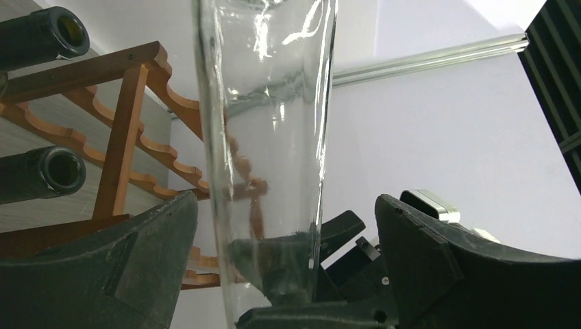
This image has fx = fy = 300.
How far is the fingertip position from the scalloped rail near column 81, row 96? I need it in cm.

37.1 cm

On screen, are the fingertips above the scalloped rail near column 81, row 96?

no

